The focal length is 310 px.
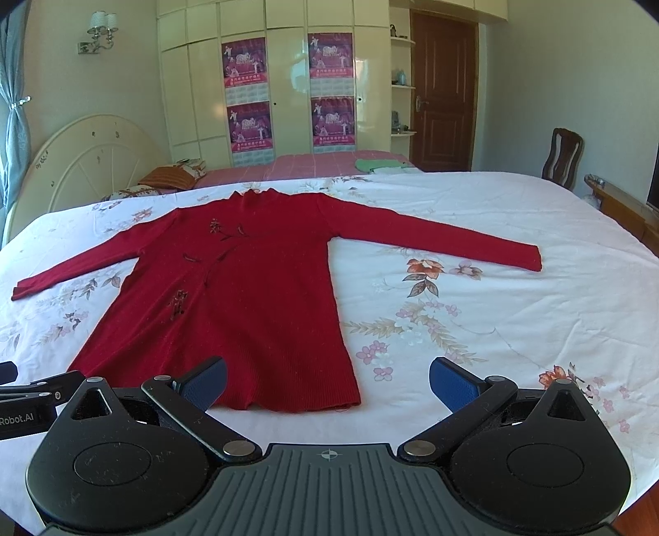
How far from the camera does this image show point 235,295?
34.5 centimetres

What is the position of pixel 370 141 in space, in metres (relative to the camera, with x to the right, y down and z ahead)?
(0.352, -1.278, 2.496)

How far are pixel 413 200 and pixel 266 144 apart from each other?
2.242 metres

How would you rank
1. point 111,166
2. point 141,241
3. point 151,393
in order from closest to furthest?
point 151,393, point 141,241, point 111,166

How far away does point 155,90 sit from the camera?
74.22 inches

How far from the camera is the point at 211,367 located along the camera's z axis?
0.110 meters

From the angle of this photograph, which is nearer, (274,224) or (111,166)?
(274,224)

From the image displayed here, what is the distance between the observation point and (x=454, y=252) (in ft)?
1.312

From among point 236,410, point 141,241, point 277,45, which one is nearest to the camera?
point 236,410

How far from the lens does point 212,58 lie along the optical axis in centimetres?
189.8

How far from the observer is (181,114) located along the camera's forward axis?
7.006ft

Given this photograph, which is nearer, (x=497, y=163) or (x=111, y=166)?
(x=111, y=166)

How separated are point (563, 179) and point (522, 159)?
2.252 feet

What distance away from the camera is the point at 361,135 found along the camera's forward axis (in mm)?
2455

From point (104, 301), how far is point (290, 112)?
243.8cm

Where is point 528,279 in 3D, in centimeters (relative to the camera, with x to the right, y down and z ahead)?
(26.2, -0.9, 34.8)

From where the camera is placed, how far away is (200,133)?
2.272 m

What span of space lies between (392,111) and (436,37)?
106.3 centimetres

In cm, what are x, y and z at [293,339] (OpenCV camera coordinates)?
(-3.4, 5.0, 28.7)

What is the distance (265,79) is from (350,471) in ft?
8.986

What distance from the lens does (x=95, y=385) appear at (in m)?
0.069

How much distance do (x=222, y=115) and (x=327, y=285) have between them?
2536 mm

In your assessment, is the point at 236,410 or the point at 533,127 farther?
the point at 533,127
